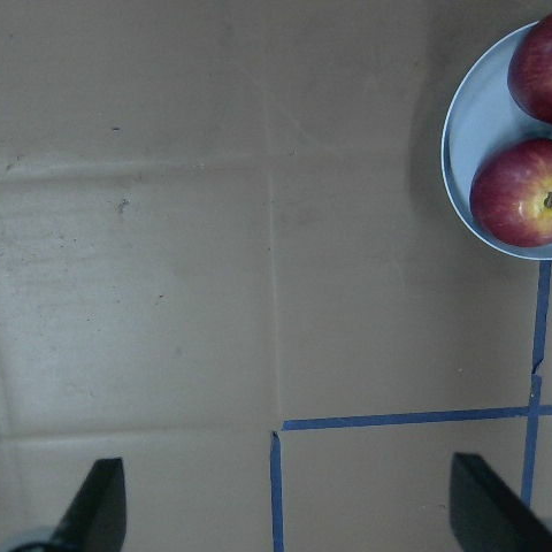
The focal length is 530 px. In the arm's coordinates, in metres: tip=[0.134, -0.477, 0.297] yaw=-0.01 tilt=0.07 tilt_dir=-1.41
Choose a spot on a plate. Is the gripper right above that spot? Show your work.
Plate: pixel (484, 121)
Spot straight below the gripper: (257, 286)
Error right in the picture ≈ 0.180 m
Error up in the picture ≈ 0.131 m
Picture right, in the arm's axes = (cos(yaw), sin(yaw)) = (cos(-0.01), sin(-0.01)) = (1.000, -0.010)
Picture up, in the arm's axes = (-sin(yaw), cos(yaw)) = (0.010, 1.000)
Move = error right * picture right + error up * picture up = 0.180 * (1.000, -0.010) + 0.131 * (0.010, 1.000) = (0.181, 0.129) m
New position = tip + move = (0.134, -0.477) + (0.181, 0.129) = (0.315, -0.348) m
Length of the move = sqrt(0.181^2 + 0.129^2) = 0.222 m
Lined up (within 0.02 m)? 0.222 >= 0.02, so no
